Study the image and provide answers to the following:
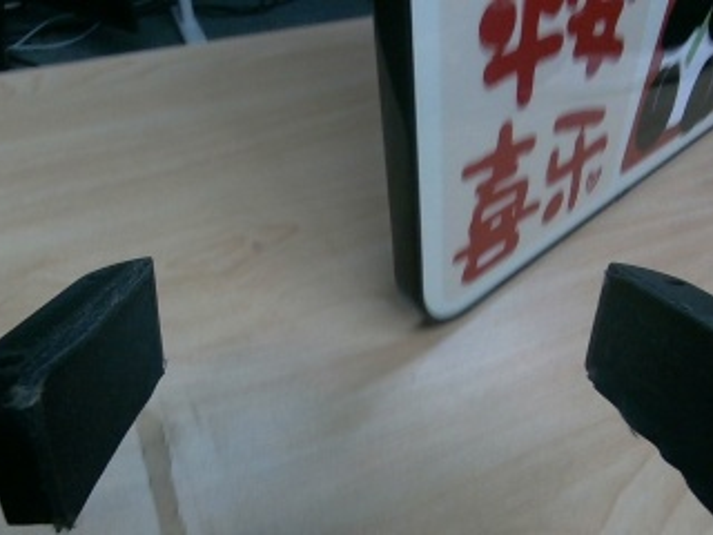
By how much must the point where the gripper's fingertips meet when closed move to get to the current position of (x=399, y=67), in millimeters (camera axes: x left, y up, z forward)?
(-8, 61, 15)

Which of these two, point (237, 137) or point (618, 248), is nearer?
point (618, 248)

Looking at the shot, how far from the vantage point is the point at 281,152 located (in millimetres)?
267

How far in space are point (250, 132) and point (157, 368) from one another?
0.695 feet

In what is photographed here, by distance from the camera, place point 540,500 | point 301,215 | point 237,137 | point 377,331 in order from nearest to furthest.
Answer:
1. point 540,500
2. point 377,331
3. point 301,215
4. point 237,137

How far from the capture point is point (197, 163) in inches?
10.07

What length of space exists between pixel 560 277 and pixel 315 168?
0.437 feet

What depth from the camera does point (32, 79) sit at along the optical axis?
0.971ft

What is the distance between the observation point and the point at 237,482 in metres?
0.155

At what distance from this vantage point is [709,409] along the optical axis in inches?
2.88

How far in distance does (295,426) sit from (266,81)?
23.2 cm

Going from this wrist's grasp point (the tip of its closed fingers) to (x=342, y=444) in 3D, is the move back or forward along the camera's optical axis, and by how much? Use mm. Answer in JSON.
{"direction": "forward", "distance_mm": 52}

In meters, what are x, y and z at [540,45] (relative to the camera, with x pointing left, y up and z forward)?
(-0.060, 0.073, 0.162)

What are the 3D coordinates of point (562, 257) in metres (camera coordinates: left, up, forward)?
(-0.096, 0.005, 0.231)

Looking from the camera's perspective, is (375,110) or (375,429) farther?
(375,110)

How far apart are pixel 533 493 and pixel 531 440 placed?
1.8 centimetres

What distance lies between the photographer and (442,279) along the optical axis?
18.1 cm

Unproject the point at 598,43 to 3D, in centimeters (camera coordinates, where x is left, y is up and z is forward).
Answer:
(-9.0, 8.4, 18.5)

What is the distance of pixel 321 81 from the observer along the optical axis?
12.51 inches

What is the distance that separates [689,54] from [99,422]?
0.948 ft

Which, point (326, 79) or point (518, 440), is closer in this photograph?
point (518, 440)

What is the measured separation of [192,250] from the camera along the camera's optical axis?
0.217 m

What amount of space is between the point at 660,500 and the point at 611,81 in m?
0.157

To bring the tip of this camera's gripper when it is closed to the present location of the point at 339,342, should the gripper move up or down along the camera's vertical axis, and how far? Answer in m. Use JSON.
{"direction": "down", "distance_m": 0.022}

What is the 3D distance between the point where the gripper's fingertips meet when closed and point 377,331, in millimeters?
86

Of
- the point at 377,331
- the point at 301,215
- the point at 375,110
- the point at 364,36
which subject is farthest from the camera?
the point at 364,36

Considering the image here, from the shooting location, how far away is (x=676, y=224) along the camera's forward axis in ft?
0.827
